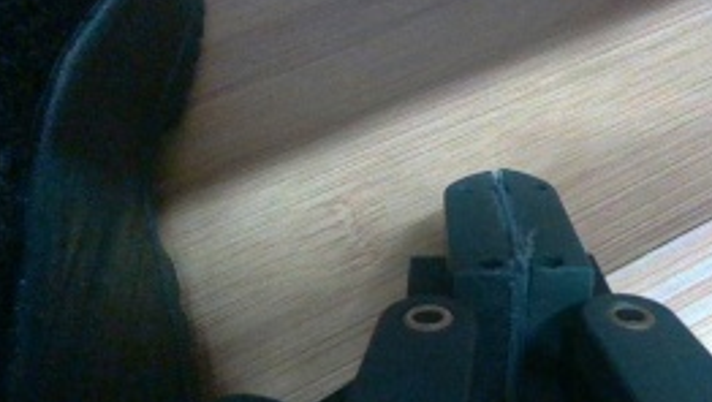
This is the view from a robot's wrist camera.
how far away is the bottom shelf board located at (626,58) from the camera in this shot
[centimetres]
13.4 centimetres
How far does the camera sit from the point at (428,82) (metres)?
0.141 metres
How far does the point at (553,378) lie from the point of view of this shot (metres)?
0.077 metres
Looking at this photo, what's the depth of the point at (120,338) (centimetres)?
8.8 centimetres
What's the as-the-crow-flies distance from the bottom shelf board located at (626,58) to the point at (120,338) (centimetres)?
12.0 centimetres
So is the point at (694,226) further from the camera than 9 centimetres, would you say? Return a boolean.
true
